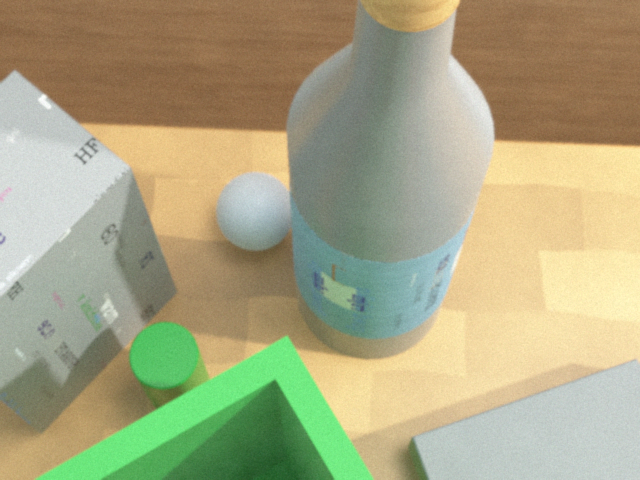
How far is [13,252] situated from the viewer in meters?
0.44

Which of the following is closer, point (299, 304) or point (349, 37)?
point (299, 304)

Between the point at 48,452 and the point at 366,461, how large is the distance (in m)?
0.16

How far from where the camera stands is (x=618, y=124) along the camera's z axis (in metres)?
1.06

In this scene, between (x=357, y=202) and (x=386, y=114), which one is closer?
(x=386, y=114)

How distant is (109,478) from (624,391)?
264mm

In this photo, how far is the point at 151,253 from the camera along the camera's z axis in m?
0.54

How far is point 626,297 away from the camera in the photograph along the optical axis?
604 millimetres

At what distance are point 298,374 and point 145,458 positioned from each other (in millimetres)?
61

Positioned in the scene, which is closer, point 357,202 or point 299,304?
point 357,202

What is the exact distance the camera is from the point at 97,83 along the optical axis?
3.393 feet

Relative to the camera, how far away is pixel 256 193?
58.1 centimetres

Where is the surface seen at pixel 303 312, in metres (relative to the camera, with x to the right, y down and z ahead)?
(-0.008, 0.036, 0.586)

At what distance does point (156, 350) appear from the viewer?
0.53 m

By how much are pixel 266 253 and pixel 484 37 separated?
0.39 m

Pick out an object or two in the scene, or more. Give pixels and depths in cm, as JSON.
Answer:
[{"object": "ball", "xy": [254, 211], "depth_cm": 57.9}]

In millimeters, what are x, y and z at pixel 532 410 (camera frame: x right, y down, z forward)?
(100, 80, 556)

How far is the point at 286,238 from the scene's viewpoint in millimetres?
615
